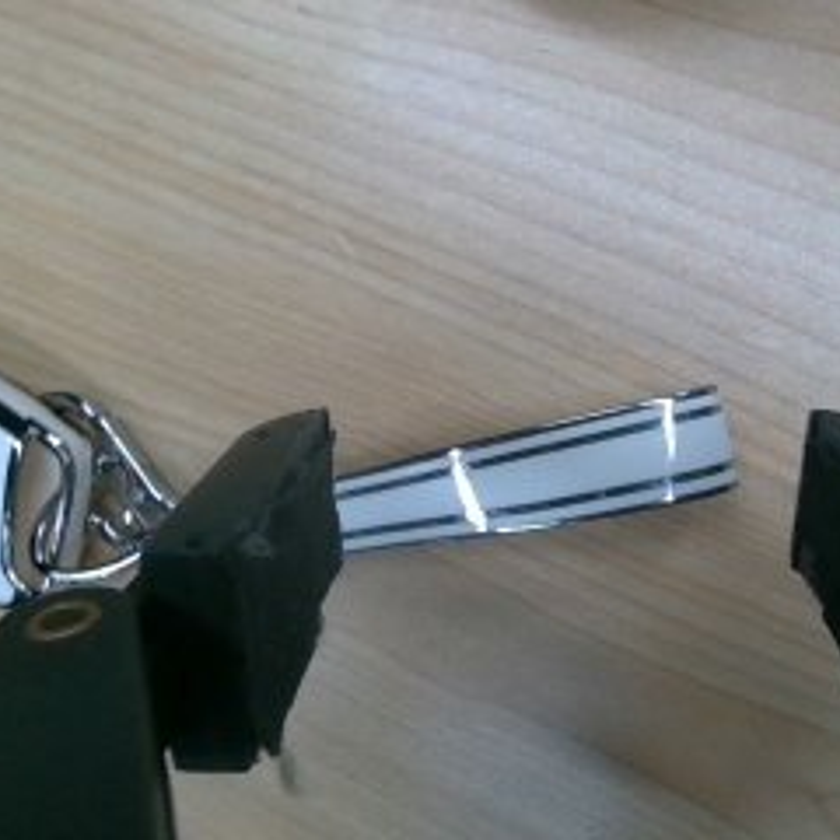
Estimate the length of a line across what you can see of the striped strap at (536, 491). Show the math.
Physical size ≈ 1.7 cm
Edge pixels: (523, 431), (544, 526)
Size in the image = √((544 - 523)² + (526 - 431)²) = 97 px
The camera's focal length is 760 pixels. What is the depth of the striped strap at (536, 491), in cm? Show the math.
Distance from the camera = focal length × physical size / size in the image = 760 × 1.7 / 97 = 13.3 cm
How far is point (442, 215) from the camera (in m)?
0.142
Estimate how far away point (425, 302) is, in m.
0.143
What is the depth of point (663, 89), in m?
0.135
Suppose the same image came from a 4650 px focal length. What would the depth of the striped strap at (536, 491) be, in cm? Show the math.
Distance from the camera = focal length × physical size / size in the image = 4650 × 1.7 / 97 = 81.5 cm
